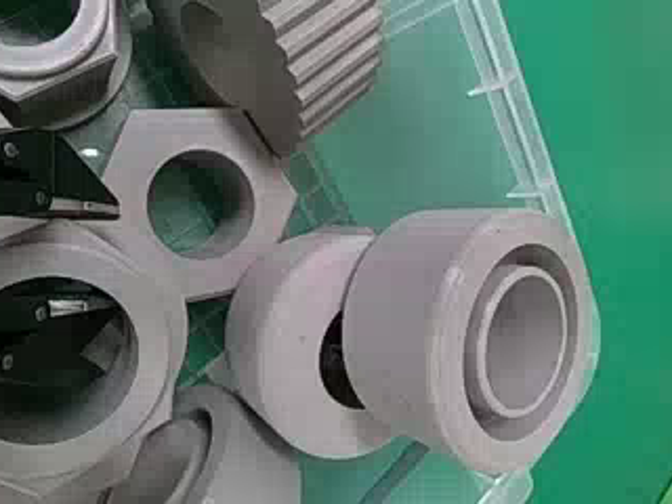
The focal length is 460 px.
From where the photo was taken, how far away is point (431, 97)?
20.3cm

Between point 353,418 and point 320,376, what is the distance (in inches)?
0.87

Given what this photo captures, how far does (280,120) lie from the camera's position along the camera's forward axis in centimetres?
19.5

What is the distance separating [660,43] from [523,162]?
45.3cm

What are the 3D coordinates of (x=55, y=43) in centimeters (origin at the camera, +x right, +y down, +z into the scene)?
(-10.6, -7.9, 16.3)

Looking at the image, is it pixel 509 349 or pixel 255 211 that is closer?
pixel 509 349

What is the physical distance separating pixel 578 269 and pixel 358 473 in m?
0.15

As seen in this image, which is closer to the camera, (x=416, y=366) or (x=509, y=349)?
(x=416, y=366)

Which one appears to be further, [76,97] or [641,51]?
[641,51]

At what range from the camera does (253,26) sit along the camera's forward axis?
0.536ft

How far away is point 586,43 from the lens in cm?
44.2

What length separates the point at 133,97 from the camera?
231 mm

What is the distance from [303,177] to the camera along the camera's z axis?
0.29 metres

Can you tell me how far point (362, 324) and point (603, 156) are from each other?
41.0cm

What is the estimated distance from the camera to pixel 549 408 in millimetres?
182

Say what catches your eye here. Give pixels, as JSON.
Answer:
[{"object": "big gray ring", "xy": [160, 347]}]

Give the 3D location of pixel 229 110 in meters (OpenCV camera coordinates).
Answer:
(-0.049, -0.065, 0.206)

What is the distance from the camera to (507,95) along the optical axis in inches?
7.08
